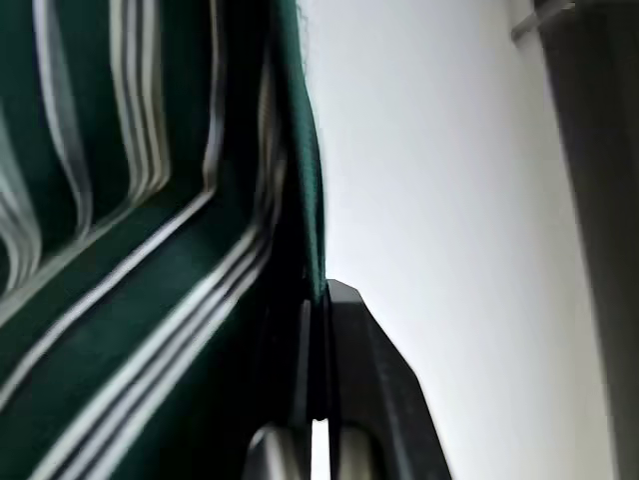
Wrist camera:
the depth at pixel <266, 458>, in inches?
It's 2.0 in away.

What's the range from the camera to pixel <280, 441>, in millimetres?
54 mm or so.

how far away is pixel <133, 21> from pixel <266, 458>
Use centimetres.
I'd say 18.8 cm.

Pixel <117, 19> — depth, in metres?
Looks like 0.141 m.

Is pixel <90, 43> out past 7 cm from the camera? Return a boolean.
True

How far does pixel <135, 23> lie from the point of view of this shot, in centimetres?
Depth: 14.1 cm.

